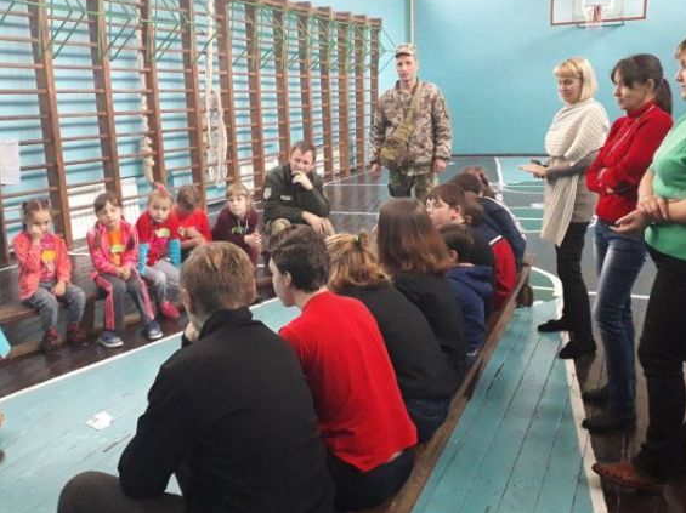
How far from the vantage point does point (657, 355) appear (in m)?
1.91

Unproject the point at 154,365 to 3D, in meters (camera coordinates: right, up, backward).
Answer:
(-0.89, -0.52, -3.17)

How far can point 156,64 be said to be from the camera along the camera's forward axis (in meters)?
6.31

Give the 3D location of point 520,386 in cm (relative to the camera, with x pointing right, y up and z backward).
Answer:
(76, -56, -290)

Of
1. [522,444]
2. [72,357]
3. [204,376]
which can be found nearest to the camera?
[204,376]

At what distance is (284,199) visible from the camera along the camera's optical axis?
167 inches

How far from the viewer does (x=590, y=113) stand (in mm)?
2812

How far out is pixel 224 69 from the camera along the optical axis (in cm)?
720

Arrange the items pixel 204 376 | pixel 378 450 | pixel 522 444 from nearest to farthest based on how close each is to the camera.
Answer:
pixel 204 376 → pixel 378 450 → pixel 522 444

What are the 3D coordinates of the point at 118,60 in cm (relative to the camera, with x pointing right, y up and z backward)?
(-203, 177, -606)

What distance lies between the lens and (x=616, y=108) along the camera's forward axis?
37.3 feet

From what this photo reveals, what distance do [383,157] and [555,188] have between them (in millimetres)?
1447

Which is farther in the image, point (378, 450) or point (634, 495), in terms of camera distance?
point (634, 495)

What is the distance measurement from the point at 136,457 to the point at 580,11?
1170 cm

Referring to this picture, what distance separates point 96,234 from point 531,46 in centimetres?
980

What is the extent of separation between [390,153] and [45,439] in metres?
2.53

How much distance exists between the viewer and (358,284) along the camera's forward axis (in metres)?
1.74

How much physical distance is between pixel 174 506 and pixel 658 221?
1434 millimetres

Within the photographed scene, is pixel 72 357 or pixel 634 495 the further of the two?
pixel 72 357

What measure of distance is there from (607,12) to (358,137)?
184 inches

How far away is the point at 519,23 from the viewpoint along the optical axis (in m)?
11.6

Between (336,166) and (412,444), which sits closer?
(412,444)

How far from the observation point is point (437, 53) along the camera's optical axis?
12137 millimetres
